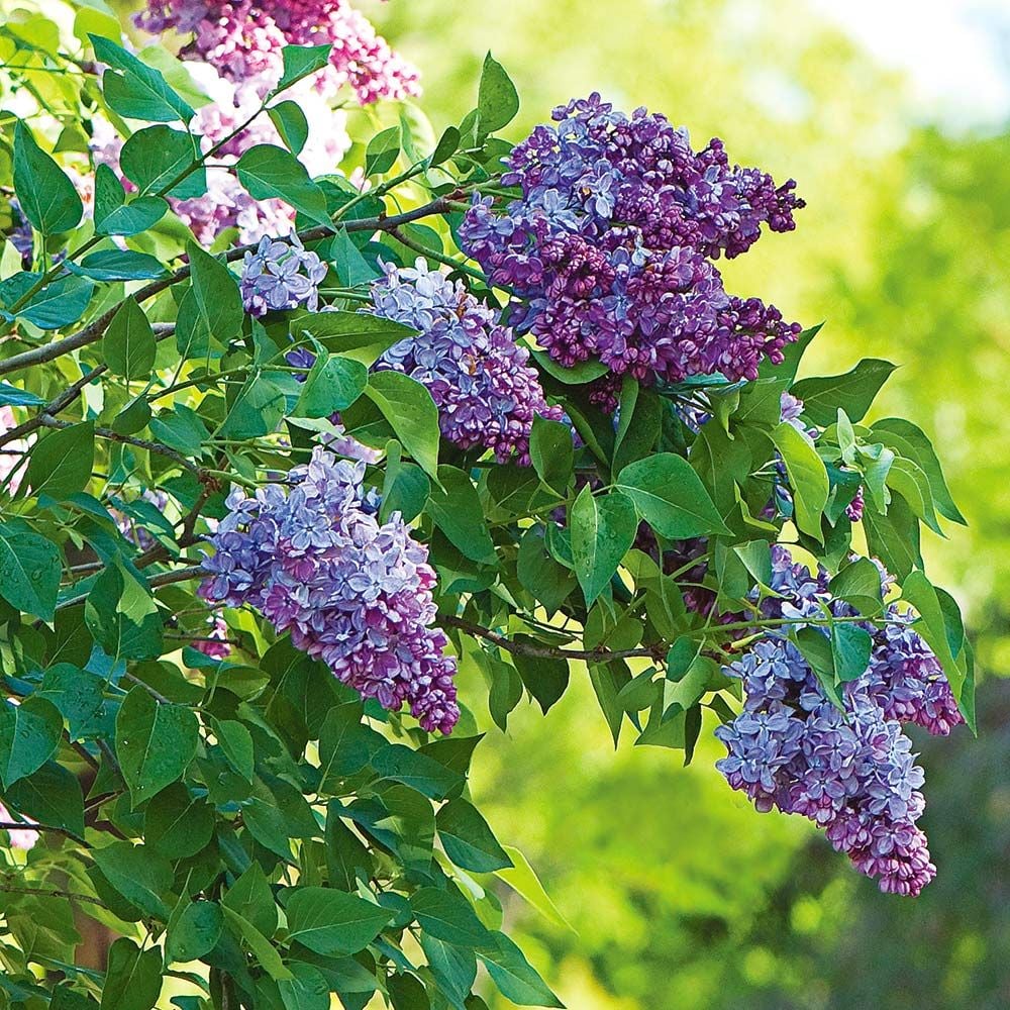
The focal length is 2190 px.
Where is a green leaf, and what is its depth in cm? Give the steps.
Location: (933, 626)
Endpoints: (911, 573), (960, 699)
Size in pixels = sqrt((960 - 911)^2 + (699 - 573)^2) = 135 px
Physical size ≈ 6.2 cm
Depth = focal length * physical size / size in pixels = 2190 * 6.2 / 135 = 100.6 cm
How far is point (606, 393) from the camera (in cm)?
103.6
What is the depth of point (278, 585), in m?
0.948
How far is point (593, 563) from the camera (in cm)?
96.0
